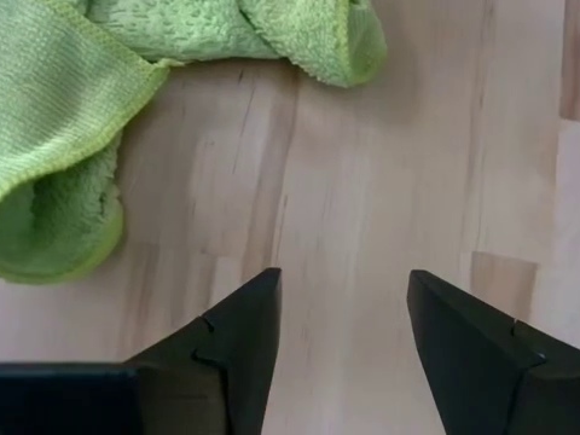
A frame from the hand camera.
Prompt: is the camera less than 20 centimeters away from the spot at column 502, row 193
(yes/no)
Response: yes

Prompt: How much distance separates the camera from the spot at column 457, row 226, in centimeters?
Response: Around 16.2 centimeters.

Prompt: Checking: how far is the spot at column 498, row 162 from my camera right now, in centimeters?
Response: 16.8 centimeters from the camera.

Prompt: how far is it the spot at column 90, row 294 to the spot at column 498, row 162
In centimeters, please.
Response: Somewhere around 17.3 centimeters.

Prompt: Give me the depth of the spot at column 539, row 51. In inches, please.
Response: Roughly 7.0 inches from the viewpoint.

